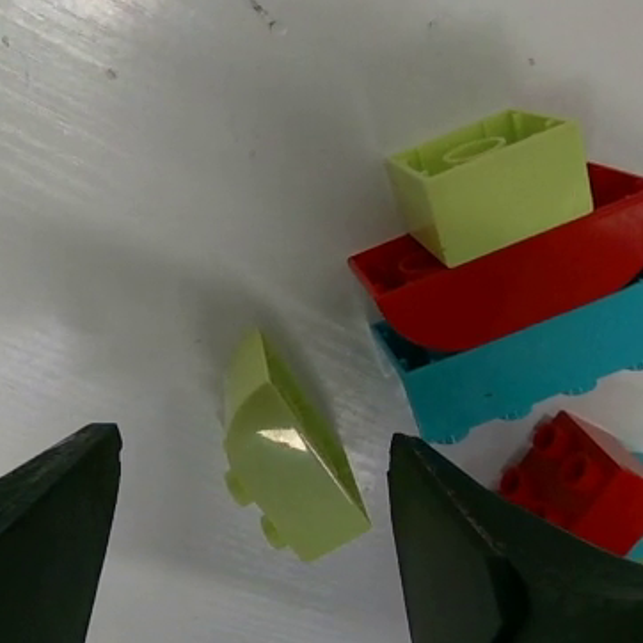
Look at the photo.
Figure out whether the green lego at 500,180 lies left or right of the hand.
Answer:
right
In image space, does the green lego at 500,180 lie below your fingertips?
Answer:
no
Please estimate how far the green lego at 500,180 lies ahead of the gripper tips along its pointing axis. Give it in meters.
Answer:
about 0.033 m
